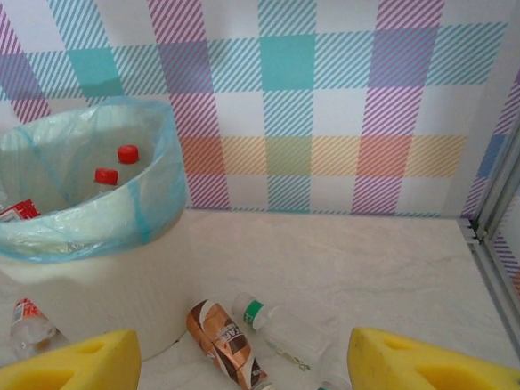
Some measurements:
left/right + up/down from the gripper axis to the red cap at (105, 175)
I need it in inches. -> 7.1 left, then 3.5 down
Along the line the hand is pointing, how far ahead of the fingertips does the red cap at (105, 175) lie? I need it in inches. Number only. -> 14.9
